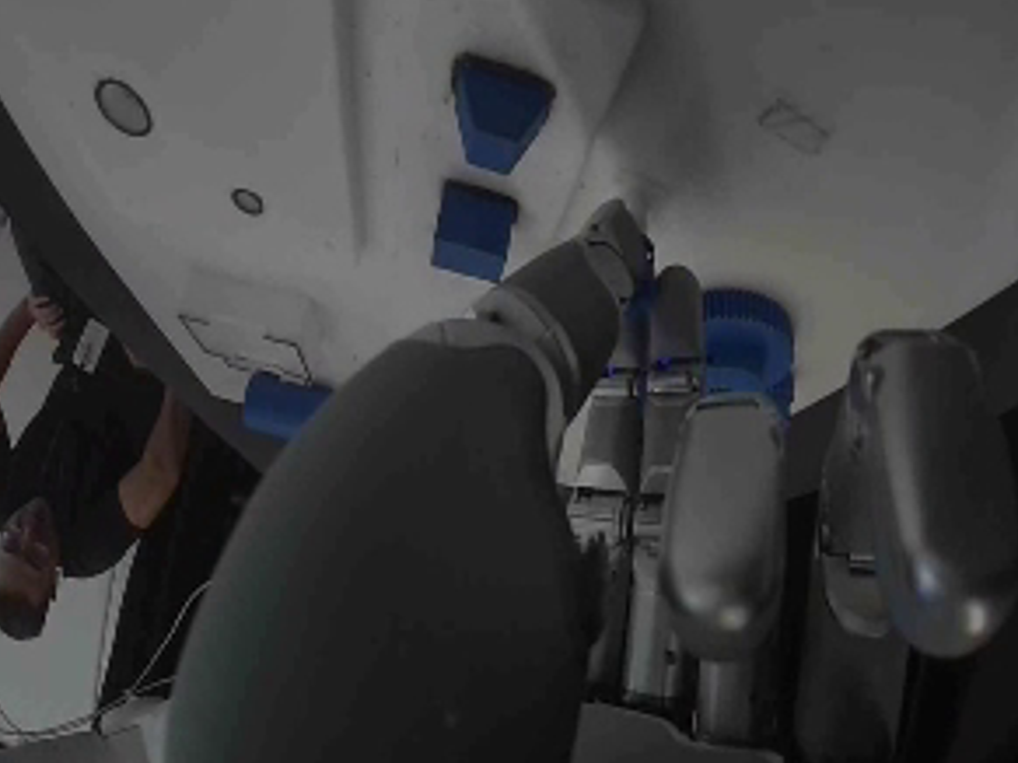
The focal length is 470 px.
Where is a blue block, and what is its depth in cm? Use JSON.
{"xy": [474, 229], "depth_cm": 12.6}
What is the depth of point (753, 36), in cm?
8.6
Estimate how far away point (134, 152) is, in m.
0.119
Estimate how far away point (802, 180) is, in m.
0.114
